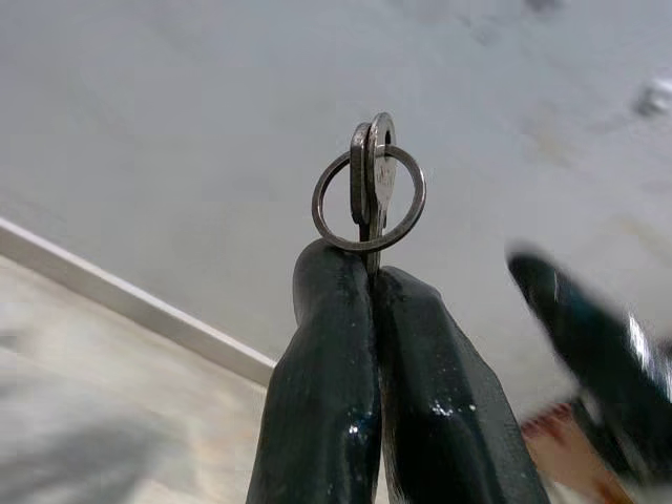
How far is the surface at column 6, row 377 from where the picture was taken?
74.8 cm
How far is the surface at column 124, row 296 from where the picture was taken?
88.5 cm
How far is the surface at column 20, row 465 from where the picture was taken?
73.0 cm
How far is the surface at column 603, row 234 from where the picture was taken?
77.6 cm
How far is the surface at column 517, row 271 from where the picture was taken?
17.5 cm
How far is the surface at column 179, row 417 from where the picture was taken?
84.9 cm
